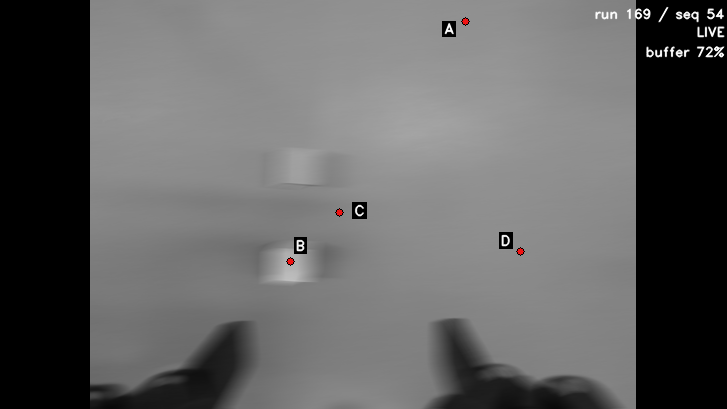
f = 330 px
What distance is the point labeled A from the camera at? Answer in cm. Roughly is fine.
58
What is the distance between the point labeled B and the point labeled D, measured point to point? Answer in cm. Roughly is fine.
44
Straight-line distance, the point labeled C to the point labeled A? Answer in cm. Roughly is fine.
41
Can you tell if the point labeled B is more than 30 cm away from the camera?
Yep
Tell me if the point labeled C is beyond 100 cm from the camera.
Nope
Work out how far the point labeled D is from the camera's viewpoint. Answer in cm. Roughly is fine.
64
